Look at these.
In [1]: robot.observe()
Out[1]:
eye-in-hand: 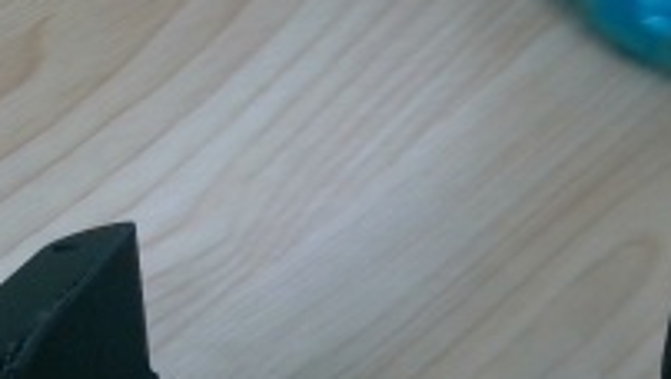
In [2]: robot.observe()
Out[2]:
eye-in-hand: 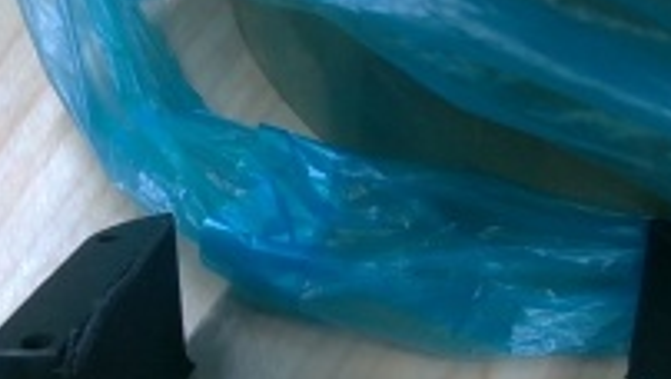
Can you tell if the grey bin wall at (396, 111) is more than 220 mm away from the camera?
No.
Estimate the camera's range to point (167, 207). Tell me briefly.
About 97 mm from the camera.
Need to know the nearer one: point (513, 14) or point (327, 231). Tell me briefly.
Point (513, 14), it seems.
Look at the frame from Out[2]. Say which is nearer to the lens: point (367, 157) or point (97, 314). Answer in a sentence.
It's point (97, 314).
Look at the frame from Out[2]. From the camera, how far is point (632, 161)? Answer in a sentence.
Point (632, 161) sits about 77 mm away.
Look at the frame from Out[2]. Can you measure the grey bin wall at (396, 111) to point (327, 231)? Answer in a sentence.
I get 17 mm.
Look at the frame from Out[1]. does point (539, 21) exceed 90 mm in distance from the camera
Yes.
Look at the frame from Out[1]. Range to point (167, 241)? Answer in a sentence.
It's about 138 mm away.
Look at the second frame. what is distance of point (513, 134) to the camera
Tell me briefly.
Close to 85 mm.
